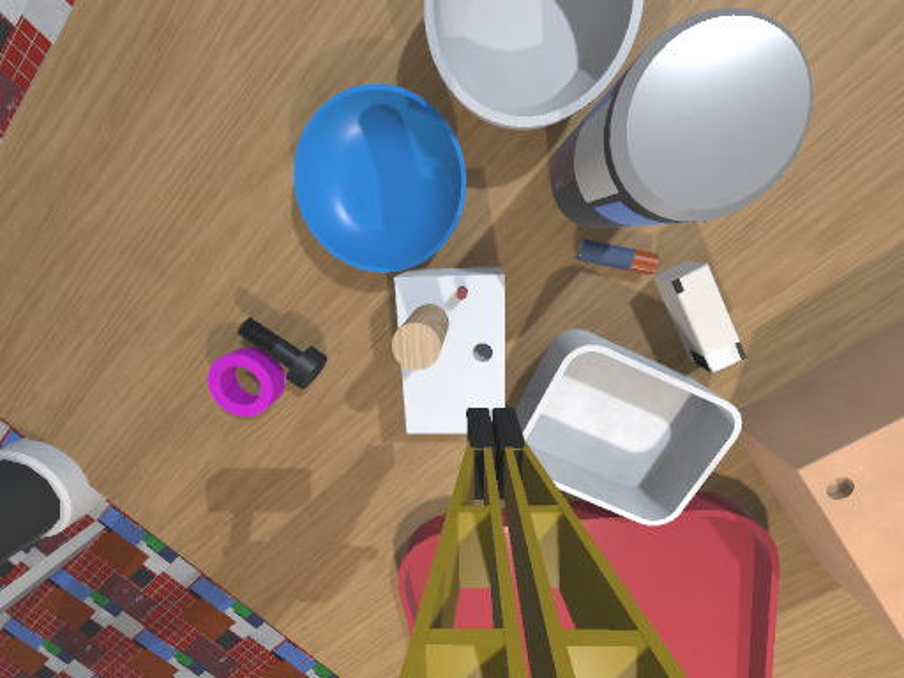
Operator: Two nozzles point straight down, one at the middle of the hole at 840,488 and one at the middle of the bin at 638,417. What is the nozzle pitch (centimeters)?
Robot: 12 cm
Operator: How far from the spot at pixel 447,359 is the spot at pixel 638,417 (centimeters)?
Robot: 16 cm
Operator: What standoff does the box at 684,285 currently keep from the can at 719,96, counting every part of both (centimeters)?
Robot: 4 cm
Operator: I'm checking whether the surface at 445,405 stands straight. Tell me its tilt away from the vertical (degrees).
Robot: 90 degrees
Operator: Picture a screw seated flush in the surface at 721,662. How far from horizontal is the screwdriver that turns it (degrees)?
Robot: 90 degrees
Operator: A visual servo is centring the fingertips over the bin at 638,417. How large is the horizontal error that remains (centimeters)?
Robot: 11 cm
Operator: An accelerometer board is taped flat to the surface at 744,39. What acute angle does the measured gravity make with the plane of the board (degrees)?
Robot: 90 degrees
